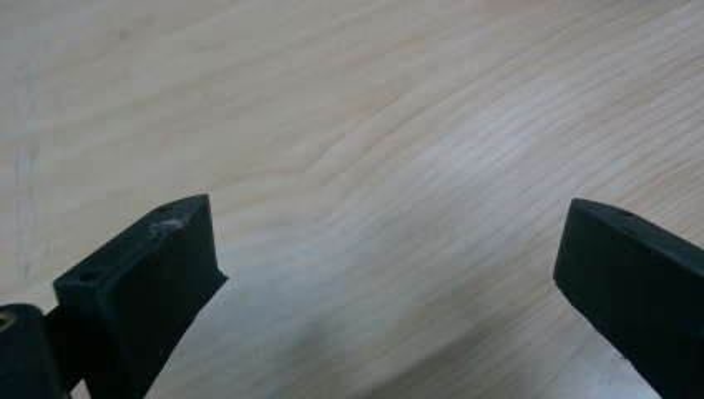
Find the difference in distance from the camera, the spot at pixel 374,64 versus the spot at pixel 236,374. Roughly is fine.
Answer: Estimated 6 cm.
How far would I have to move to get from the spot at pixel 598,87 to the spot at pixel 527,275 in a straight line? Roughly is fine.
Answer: Estimated: 10 cm.
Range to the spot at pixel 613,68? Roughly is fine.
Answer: Close to 16 cm.
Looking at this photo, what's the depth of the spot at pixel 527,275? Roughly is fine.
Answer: Around 12 cm.
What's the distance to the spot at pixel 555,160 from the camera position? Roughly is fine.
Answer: 14 cm, roughly.
